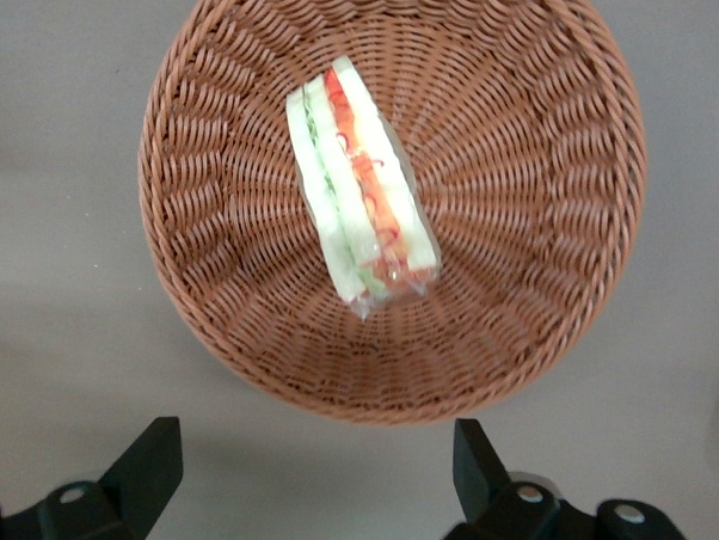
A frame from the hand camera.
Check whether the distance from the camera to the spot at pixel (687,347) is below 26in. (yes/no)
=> Yes.
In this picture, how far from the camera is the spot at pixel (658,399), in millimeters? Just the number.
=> 348
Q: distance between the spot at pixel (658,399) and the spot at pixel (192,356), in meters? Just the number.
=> 0.357
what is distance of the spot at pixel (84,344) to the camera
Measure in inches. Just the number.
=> 14.2
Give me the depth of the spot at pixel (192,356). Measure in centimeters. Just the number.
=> 35.8
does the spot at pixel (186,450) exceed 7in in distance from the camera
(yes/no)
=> Yes.
